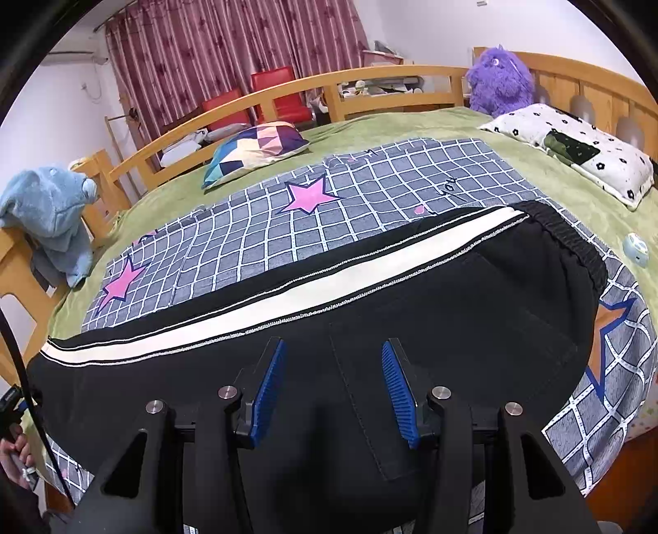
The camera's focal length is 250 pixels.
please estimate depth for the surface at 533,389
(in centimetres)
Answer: ~13.1cm.
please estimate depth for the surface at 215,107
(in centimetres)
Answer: ~162.3cm.
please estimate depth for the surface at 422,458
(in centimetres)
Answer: ~12.8cm.
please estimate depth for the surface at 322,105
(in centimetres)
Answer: ~155.0cm.
